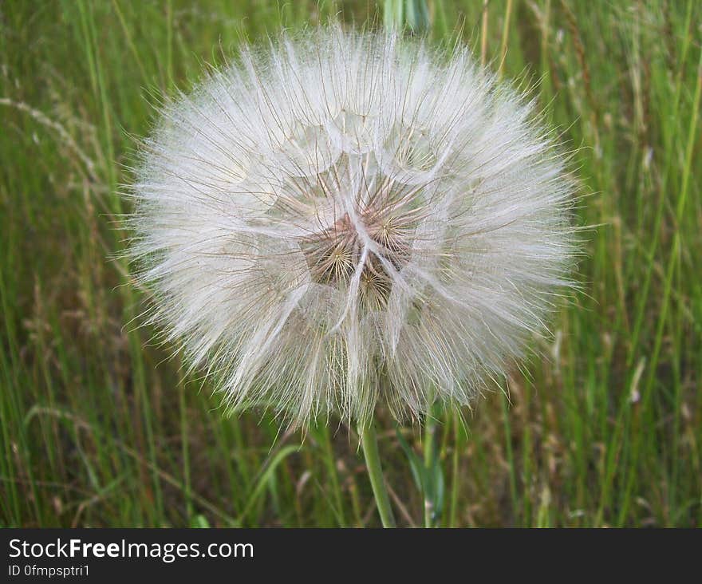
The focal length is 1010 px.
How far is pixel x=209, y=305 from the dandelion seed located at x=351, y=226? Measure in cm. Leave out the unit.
3.4

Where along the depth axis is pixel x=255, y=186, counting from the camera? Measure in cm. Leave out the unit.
20.1

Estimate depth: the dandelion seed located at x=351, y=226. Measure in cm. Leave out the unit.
19.6

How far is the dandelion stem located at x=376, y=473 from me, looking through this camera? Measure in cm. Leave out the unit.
21.0

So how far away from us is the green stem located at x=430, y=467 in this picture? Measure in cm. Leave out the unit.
23.1

